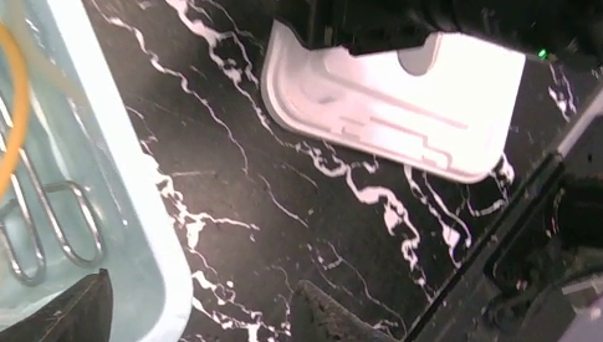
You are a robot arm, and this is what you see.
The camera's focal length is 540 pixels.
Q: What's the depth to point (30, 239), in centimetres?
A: It's roughly 29.9 cm from the lens.
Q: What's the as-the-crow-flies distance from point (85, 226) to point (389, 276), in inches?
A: Best guess: 9.5 in.
